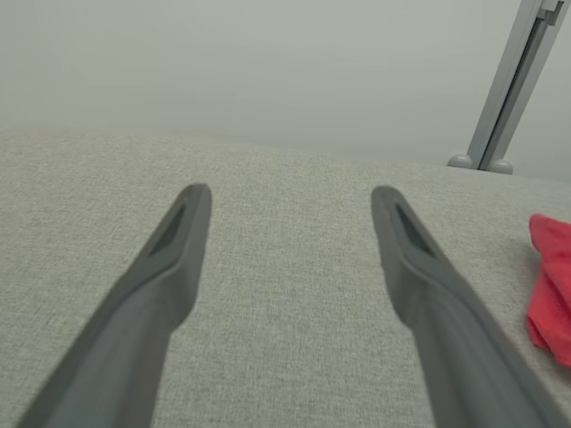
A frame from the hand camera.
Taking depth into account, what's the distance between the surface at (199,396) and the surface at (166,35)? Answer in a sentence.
The surface at (166,35) lies at a distance from the surface at (199,396) of about 0.606m.
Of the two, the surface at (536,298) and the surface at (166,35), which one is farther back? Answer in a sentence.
For the surface at (536,298) versus the surface at (166,35), the deeper object is the surface at (166,35).
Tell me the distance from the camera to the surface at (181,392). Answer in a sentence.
The range from the camera to the surface at (181,392) is 0.207m.
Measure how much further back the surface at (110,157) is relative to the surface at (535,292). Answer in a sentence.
In this image, the surface at (110,157) is behind the surface at (535,292) by roughly 0.130m.
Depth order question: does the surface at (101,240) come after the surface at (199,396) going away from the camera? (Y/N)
Y
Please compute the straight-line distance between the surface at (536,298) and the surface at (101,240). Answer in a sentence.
Measured point to point, the surface at (536,298) and the surface at (101,240) are 0.275m apart.
